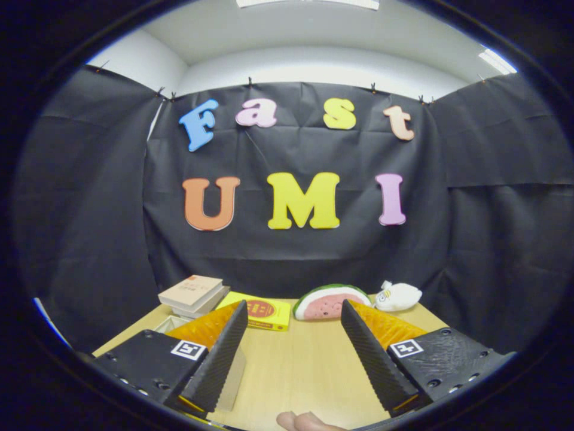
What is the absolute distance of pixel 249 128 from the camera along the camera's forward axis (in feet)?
3.241

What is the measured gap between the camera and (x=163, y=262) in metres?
0.982

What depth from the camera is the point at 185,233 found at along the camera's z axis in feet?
3.266

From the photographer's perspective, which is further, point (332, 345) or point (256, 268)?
point (256, 268)

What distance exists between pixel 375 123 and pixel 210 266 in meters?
1.337

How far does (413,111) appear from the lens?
89.2 centimetres

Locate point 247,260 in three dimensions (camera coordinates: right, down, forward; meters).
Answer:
(-0.206, 0.264, 0.968)

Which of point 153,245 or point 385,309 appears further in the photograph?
point 153,245

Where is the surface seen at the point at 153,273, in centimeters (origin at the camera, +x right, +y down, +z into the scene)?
(-85.7, 41.4, 94.7)

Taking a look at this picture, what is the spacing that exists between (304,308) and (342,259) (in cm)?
39.9

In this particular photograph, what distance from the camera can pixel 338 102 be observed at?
0.942m

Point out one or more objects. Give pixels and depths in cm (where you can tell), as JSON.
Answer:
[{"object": "pale translucent strip", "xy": [235, 376]}, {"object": "watermelon-slice plush", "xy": [329, 301], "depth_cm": 62.7}, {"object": "light wooden table", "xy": [301, 364]}, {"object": "small white plush", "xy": [399, 296], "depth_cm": 59.2}, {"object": "flat yellow box", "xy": [262, 311], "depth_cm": 63.3}]

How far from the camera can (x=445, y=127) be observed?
0.777 metres

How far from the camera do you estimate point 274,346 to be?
47.2 centimetres

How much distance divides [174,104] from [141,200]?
0.853 m

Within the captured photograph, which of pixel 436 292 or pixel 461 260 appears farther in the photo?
pixel 436 292

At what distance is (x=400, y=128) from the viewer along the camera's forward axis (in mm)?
909

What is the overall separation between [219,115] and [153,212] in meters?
0.794
